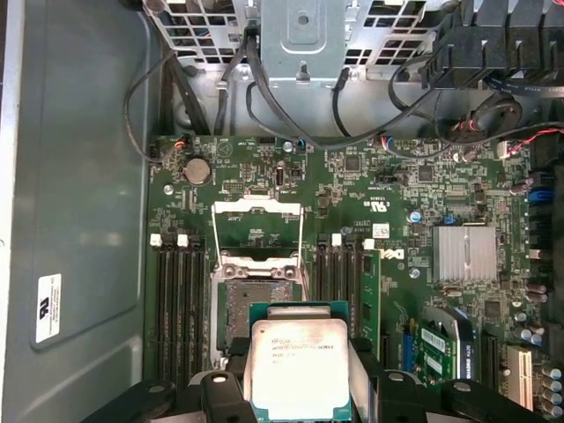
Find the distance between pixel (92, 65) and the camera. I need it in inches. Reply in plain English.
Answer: Looking through the camera, pixel (92, 65) is about 7.9 in away.
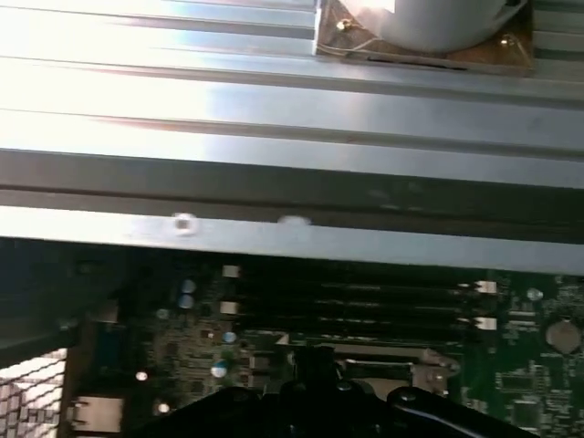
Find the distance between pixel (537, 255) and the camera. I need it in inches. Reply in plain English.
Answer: Looking through the camera, pixel (537, 255) is about 3.0 in away.
